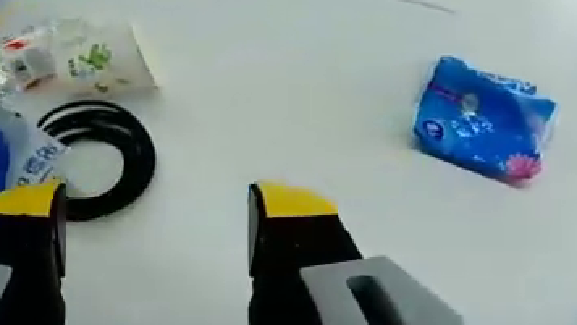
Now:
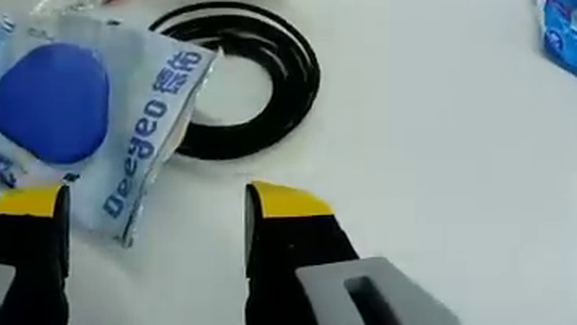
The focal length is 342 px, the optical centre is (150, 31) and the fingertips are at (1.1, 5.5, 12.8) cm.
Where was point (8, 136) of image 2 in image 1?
out of view
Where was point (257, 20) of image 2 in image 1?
[120, 115]
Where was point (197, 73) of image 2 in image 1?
[51, 162]
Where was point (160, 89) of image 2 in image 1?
[27, 170]
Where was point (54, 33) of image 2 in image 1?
out of view
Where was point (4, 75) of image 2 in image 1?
out of view
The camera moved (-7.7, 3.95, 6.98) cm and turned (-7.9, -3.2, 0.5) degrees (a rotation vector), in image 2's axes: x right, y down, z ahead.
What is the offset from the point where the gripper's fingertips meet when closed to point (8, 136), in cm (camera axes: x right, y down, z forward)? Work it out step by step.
Same point in image 1: out of view, so can't triangulate
Estimated depth ≈ 19.6 cm
Right of the camera ≈ -9.0 cm
Down from the camera ≈ 6.7 cm
Offset = (right, down, depth) - fingertips = (-9.0, 6.7, 19.6) - (1.1, 5.5, 12.8) = (-10.1, 1.2, 6.8) cm
Between the fingers? no
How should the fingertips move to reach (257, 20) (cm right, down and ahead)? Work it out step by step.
Same point in image 1: (120, 115)
Lens distortion: small
Corrected for the turn = (120, 115) rotated by (7.9, 3.2, -0.5) degrees = (140, 66)
Parallax in x = 140 - 257 = -117 px
Pixels from centre = 140 - 150 = -10 px
Depth = (focal length · move right - pixels from centre · move ahead) / parallax = (342 · (-7.7) - (-10) · 6.98) / (-117) = (-2633.4 - (-69.8)) / (-117) = -2563.6 / (-117) = 21.9 cm
Right of the camera ≈ 7.2 cm
Down from the camera ≈ -0.8 cm
Offset = (right, down, depth) - fingertips = (7.2, -0.8, 21.9) - (1.1, 5.5, 12.8) = (6.1, -6.3, 9.1) cm
Between the fingers? no
